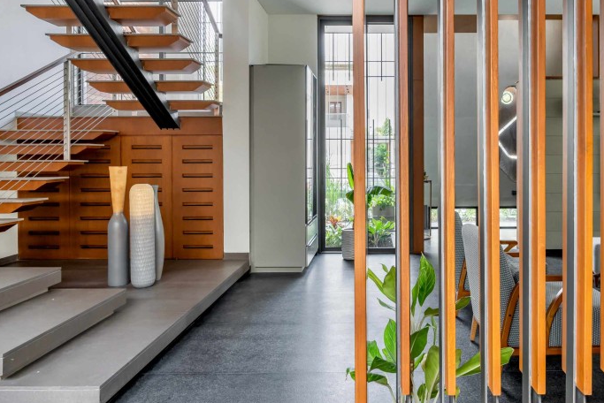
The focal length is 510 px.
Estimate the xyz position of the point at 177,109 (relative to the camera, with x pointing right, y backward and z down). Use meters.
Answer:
(-1.28, -5.47, -0.99)

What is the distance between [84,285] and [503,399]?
11.4ft

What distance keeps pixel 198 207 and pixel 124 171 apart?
1.37m

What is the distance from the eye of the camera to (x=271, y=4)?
5976mm

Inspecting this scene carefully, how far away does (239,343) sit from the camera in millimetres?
3687

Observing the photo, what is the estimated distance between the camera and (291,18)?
6332 millimetres

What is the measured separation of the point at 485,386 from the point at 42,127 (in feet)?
18.7

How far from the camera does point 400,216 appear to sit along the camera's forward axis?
3.67ft

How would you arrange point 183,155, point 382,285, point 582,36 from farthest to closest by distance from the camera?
point 183,155 → point 382,285 → point 582,36

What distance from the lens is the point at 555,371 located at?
2.99m

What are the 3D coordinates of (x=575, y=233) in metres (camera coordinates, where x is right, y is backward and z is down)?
(0.64, -1.13, 0.08)

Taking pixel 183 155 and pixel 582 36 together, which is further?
pixel 183 155

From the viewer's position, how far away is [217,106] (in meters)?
5.66

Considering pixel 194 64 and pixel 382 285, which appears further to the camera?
pixel 194 64

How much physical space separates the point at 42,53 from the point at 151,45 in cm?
244

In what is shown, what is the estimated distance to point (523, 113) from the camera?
1.14 m

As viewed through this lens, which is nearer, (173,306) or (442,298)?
(442,298)

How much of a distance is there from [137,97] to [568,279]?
458 centimetres

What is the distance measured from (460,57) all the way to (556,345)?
4073 mm

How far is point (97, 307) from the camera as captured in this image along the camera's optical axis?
3.65 metres

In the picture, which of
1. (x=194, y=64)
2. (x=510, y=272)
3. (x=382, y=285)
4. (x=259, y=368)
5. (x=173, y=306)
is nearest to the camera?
(x=382, y=285)

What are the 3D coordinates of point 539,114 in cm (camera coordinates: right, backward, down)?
(55, -111, -20)

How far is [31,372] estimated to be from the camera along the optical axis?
295 cm
